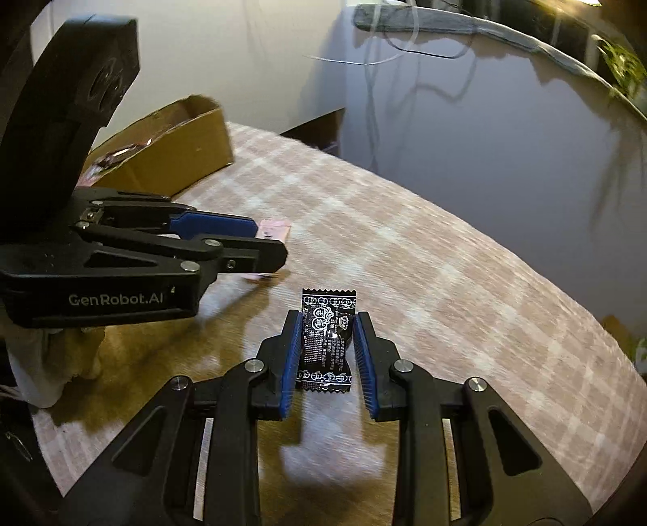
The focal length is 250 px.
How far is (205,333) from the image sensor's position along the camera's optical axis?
12.9 cm

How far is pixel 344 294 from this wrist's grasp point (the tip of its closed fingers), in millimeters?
19

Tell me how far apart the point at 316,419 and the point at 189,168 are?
9.04 inches

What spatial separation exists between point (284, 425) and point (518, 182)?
0.589 meters

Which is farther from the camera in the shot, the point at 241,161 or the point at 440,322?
the point at 241,161

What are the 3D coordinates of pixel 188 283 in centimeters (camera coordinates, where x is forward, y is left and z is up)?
(7.3, 4.5, -0.9)

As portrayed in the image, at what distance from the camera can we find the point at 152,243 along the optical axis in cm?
7.8

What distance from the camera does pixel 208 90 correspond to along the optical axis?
0.353 m

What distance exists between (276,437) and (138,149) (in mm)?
320

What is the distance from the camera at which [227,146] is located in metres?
0.219

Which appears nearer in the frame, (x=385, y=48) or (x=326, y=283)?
(x=326, y=283)

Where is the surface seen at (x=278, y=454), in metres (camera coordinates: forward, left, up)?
(0.088, 0.022, -0.094)

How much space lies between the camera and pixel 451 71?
362 mm

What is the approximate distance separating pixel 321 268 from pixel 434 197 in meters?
0.577

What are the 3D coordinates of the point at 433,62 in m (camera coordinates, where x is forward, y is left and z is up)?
(0.377, -0.234, 0.415)

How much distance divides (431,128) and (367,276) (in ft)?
1.719

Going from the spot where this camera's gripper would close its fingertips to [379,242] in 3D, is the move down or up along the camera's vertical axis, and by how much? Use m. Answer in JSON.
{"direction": "up", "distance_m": 0.045}

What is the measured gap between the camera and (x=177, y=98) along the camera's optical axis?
32.1 cm

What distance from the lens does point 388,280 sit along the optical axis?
0.143m

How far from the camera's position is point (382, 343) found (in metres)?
0.093

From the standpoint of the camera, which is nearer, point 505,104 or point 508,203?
point 505,104

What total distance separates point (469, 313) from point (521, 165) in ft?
1.547

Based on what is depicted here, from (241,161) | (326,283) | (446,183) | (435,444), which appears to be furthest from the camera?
(446,183)

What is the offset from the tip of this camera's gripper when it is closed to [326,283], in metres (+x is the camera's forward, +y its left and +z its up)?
(0.016, 0.000, 0.020)

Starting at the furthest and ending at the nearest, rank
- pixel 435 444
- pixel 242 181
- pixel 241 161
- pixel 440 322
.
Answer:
1. pixel 241 161
2. pixel 242 181
3. pixel 440 322
4. pixel 435 444

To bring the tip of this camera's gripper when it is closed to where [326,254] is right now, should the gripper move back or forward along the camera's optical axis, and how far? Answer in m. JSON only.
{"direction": "forward", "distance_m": 0.028}

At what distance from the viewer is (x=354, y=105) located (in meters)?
0.613
